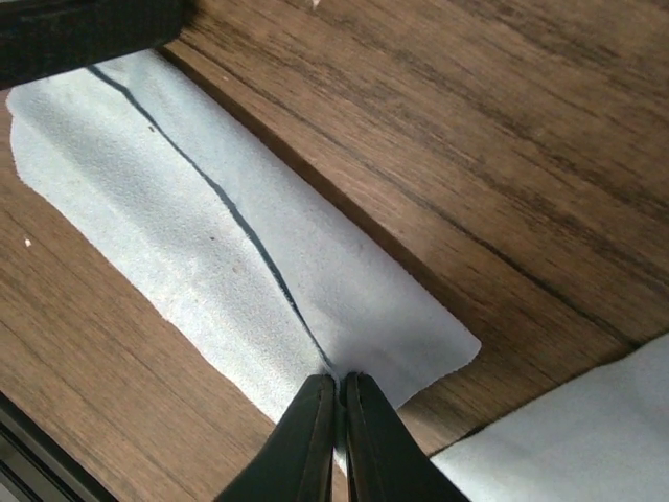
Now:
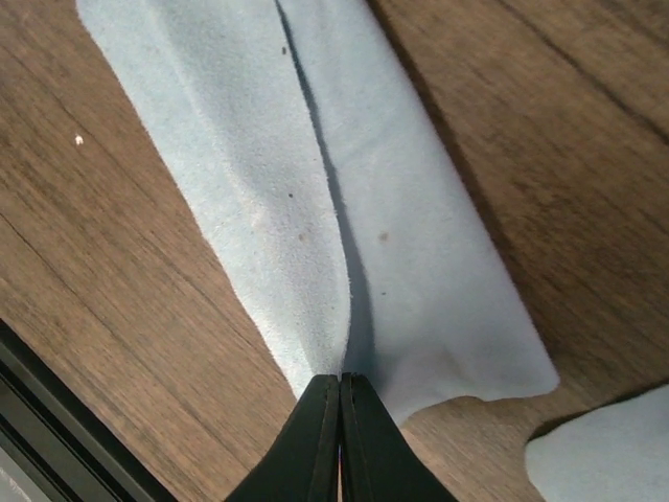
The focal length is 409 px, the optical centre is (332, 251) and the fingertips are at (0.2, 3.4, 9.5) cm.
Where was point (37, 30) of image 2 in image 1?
out of view
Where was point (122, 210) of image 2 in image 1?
[70, 297]
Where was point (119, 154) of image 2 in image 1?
[58, 252]
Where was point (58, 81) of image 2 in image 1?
[4, 197]
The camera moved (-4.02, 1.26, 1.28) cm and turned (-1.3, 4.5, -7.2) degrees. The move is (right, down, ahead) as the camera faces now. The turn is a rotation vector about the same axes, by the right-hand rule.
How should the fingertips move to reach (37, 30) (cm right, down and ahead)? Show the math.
Same point in image 1: out of view, so can't triangulate
Depth by eye ~ 11.1 cm
Right of the camera = (x - centre x) * depth / focal length = (37 - 332) * 11.1 / 409 = -8.0 cm
Down from the camera = (y - centre y) * depth / focal length = (30 - 251) * 11.1 / 409 = -6.0 cm
From the fingertips = (right, down, depth) - fingertips = (-8.0, -6.0, 11.1) - (0.2, 3.4, 9.5) = (-8.2, -9.4, 1.6) cm
If I closed now, would that point be between the fingertips? no
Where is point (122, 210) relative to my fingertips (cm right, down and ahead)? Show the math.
Same point in image 1: (70, 297)
Lens distortion: small
With the camera's turn undone = (70, 297) rotated by (1.3, -4.5, 7.2) degrees = (19, 253)
Shift in x = 19 - 122 = -103 px
Pixels from centre = 19 - 332 = -313 px
Depth = (focal length * move right - pixels from centre * move ahead) / shift = (409 * (-4.02) - (-313) * 1.28) / (-103) = (-1644.18 - (-400.64)) / (-103) = -1243.54 / (-103) = 12.1 cm
Right of the camera = (x - centre x) * depth / focal length = (122 - 332) * 12.1 / 409 = -6.2 cm
Down from the camera = (y - centre y) * depth / focal length = (210 - 251) * 12.1 / 409 = -1.2 cm
From the fingertips = (right, down, depth) - fingertips = (-6.2, -1.2, 12.1) - (0.2, 3.4, 9.5) = (-6.4, -4.6, 2.6) cm
If I closed now, would that point be between the fingertips? no
